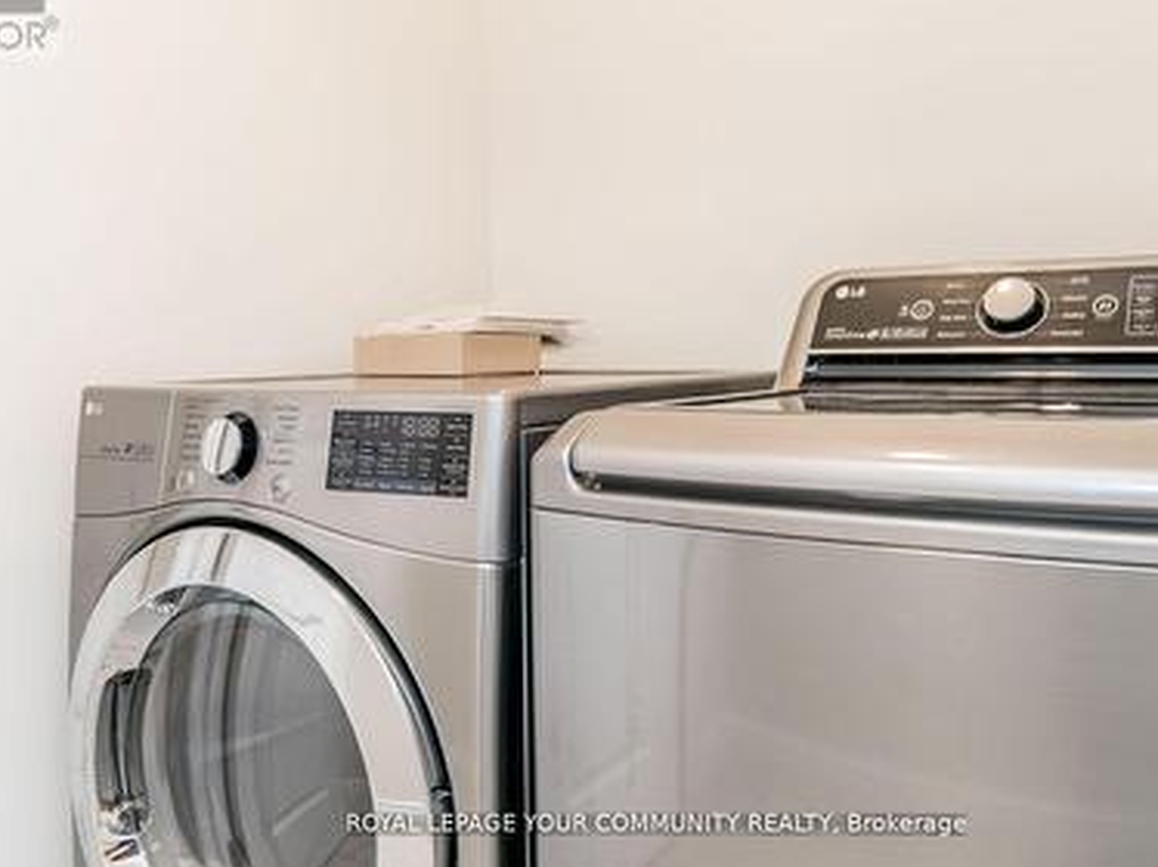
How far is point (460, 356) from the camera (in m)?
1.35
